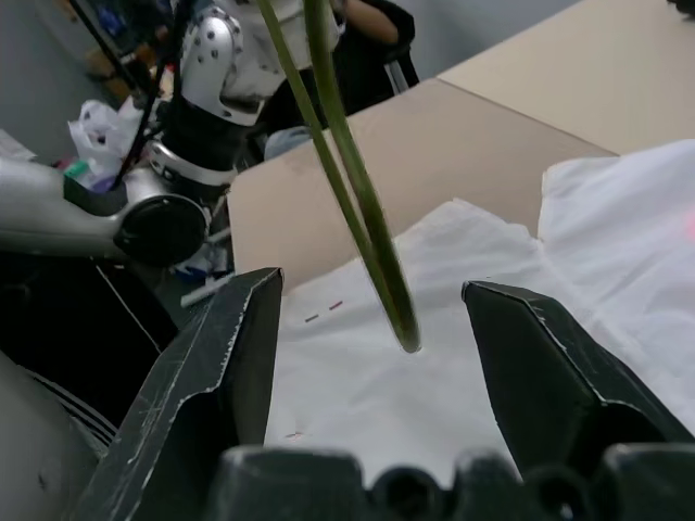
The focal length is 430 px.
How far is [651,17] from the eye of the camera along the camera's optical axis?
0.555m

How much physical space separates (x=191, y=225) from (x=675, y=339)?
0.333 metres

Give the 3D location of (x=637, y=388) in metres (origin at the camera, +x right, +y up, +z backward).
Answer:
(0.042, -0.018, -0.061)

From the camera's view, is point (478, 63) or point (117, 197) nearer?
point (117, 197)

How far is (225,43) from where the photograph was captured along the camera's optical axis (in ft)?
0.882

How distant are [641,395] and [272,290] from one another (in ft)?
0.207

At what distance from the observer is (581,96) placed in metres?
0.485

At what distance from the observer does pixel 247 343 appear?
0.222 feet

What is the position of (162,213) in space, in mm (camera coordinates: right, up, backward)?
(-142, 36, -335)

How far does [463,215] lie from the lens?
0.392m

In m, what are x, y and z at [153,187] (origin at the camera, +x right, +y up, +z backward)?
(-0.148, 0.056, -0.333)

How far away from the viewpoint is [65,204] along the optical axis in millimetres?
337

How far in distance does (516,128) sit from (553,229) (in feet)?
0.676

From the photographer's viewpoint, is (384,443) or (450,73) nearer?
(384,443)

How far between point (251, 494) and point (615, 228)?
1.084 feet

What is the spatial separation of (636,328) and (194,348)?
0.264 meters

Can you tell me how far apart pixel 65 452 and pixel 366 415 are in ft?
0.621

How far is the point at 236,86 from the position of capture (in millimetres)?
286

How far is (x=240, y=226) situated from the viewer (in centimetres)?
57.5

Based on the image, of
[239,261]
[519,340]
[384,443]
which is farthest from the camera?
[239,261]

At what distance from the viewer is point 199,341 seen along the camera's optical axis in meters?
0.065

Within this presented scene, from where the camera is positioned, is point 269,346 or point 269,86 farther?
point 269,86

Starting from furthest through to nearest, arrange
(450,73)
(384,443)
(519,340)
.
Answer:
1. (450,73)
2. (384,443)
3. (519,340)
